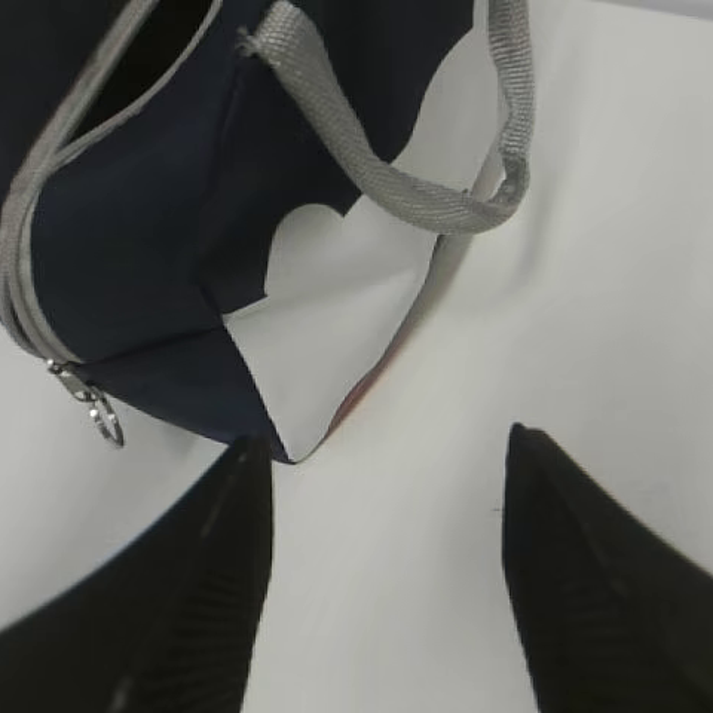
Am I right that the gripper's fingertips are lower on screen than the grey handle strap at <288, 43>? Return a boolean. True.
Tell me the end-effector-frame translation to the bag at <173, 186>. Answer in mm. 54 mm left; 28 mm up; 93 mm forward.
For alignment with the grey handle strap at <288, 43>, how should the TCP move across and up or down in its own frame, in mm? 23 mm left; 62 mm up.
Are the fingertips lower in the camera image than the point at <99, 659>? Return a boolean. False.
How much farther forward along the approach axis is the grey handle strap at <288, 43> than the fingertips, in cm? About 10.2 cm.
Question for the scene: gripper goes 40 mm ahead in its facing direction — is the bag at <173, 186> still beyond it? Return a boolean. True
